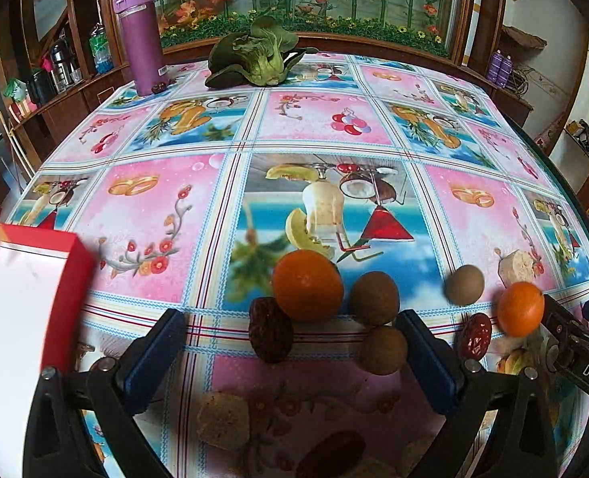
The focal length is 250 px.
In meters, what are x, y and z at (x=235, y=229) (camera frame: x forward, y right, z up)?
(0.144, -0.035, 0.006)

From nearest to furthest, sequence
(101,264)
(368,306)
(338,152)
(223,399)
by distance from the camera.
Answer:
(223,399), (368,306), (101,264), (338,152)

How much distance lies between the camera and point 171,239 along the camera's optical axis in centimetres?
13.8

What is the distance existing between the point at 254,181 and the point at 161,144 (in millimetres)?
118

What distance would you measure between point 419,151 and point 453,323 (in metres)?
0.162

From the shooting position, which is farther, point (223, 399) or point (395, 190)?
point (395, 190)

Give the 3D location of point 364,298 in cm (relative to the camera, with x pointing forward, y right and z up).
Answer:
(10.3, 3.1, -2.6)

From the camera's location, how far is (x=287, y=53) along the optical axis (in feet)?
0.920

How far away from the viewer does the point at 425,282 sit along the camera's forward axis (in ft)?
0.408

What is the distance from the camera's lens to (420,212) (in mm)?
156

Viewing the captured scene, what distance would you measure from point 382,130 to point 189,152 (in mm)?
187

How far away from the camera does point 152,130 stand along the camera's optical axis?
0.736ft

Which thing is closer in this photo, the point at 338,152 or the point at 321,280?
the point at 321,280

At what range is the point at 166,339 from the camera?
0.086 meters

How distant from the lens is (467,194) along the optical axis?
17.1 centimetres

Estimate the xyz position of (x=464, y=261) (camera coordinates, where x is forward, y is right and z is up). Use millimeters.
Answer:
(133, 111, -14)

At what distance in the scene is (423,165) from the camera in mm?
189

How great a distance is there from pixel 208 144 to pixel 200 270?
0.413ft

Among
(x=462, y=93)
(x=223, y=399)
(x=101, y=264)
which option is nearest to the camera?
(x=223, y=399)

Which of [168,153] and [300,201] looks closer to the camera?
[300,201]

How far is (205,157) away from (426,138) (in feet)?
0.721

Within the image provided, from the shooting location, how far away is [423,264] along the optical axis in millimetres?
131

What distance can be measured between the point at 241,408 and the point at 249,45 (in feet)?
1.131
